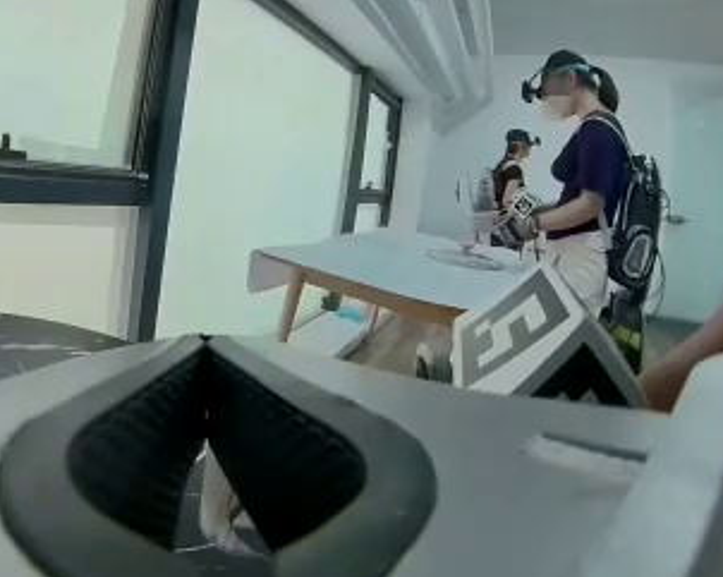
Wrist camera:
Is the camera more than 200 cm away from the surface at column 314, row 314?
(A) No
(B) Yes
B
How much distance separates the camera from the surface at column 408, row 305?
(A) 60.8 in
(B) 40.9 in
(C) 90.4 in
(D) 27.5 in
B
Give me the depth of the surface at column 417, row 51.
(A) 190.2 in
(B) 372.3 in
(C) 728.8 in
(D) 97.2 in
D
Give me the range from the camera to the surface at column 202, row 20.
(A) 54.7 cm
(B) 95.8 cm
B
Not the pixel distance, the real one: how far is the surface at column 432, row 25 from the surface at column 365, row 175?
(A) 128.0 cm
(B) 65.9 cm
A
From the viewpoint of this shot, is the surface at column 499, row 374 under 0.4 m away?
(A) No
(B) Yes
B
